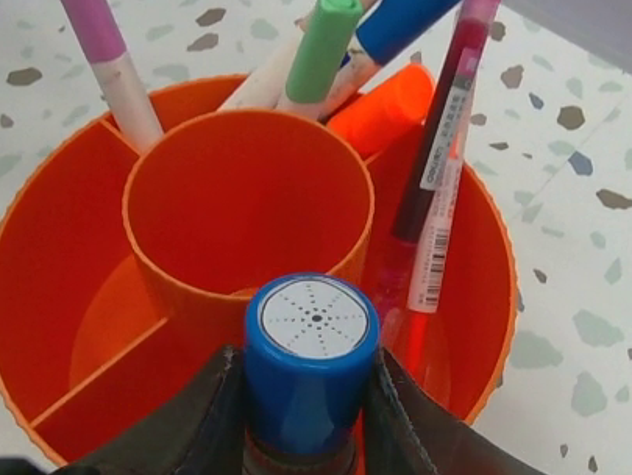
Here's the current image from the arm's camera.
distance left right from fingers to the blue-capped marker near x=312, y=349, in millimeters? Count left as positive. -2
